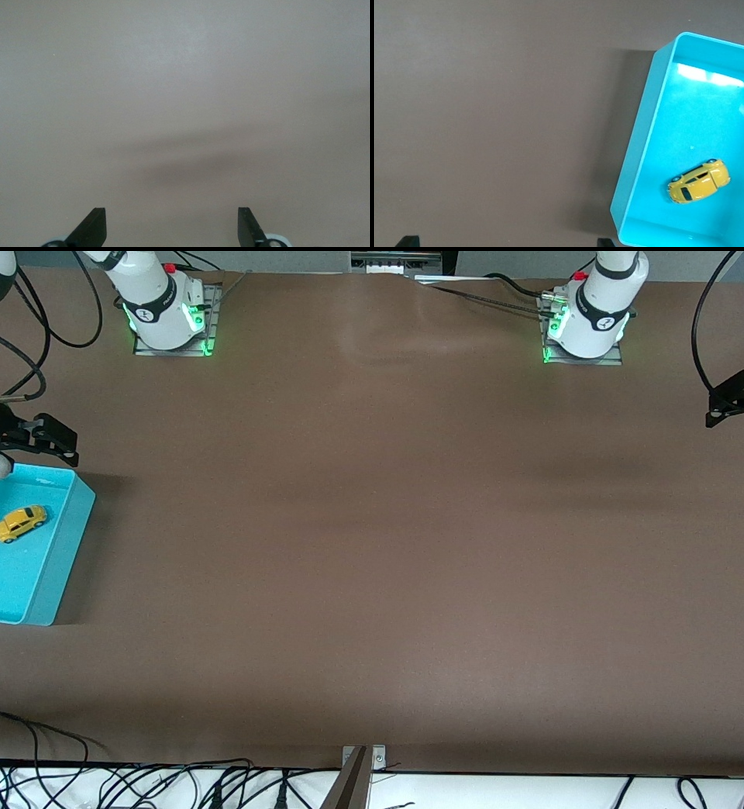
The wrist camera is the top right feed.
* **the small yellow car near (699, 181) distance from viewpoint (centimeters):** 51.0
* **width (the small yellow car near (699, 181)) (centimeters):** 5.0
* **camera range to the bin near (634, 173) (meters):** 0.456
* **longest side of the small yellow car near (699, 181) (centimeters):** 10.4
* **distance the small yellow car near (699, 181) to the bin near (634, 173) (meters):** 0.142
